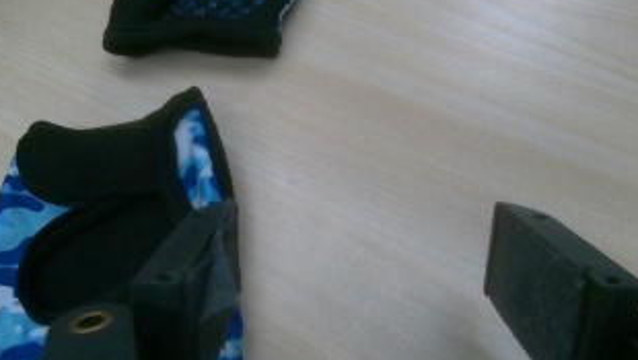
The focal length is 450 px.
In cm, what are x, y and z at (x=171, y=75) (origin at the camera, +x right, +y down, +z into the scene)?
(-5.8, -4.1, 17.8)

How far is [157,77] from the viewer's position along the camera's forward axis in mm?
179

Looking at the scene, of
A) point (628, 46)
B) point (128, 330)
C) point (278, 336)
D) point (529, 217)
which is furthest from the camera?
point (628, 46)

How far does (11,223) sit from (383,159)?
0.122 m

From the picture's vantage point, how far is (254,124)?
0.530 ft

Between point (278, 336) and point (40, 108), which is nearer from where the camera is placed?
point (278, 336)

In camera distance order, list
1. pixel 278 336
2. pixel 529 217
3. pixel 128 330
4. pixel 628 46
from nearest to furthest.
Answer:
pixel 128 330 < pixel 529 217 < pixel 278 336 < pixel 628 46

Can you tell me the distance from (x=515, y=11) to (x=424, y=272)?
11.5 centimetres

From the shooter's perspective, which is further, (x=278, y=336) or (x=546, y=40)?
(x=546, y=40)

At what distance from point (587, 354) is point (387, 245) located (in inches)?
2.76

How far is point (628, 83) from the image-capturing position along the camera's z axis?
0.506 feet

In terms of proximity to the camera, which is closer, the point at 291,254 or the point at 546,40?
the point at 291,254

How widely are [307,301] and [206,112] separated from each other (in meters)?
0.072

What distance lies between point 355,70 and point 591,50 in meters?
0.086

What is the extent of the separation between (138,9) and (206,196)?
91 millimetres

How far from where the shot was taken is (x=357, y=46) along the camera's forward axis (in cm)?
17.6

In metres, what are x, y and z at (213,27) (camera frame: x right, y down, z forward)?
(-0.040, -0.057, 0.171)

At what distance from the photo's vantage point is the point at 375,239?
5.27 inches

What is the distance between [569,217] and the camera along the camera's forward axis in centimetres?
13.2

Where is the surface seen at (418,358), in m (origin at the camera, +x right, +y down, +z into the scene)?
(0.026, 0.047, 0.115)

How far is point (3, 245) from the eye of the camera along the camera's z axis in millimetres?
139

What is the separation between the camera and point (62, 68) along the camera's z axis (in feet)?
0.614

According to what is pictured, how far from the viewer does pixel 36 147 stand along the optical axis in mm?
146
